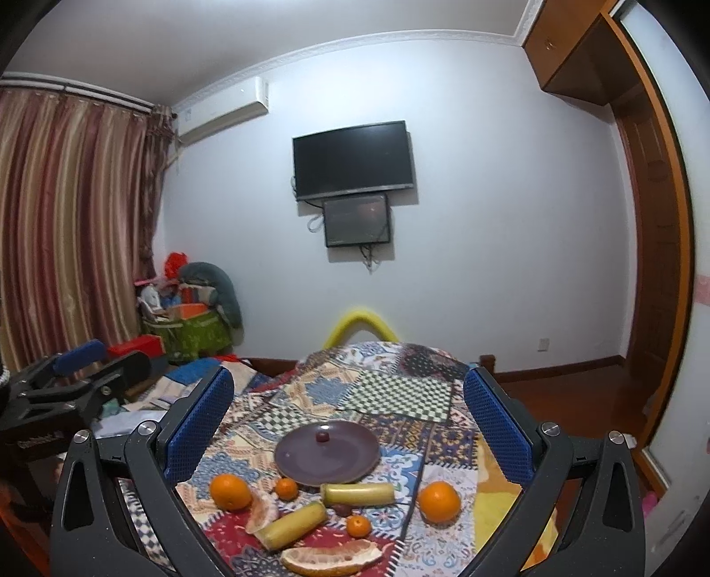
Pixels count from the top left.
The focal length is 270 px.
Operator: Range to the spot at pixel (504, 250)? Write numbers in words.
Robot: One hundred forty-five centimetres
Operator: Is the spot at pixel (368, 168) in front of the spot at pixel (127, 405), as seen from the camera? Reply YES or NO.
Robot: NO
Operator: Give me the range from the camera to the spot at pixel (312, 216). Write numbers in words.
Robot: One hundred seventy centimetres
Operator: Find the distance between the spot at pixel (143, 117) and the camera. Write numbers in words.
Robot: One hundred fifty-two centimetres
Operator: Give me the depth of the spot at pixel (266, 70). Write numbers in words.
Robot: One hundred fifty-five centimetres
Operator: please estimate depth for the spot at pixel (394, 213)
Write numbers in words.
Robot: One hundred fifty-eight centimetres
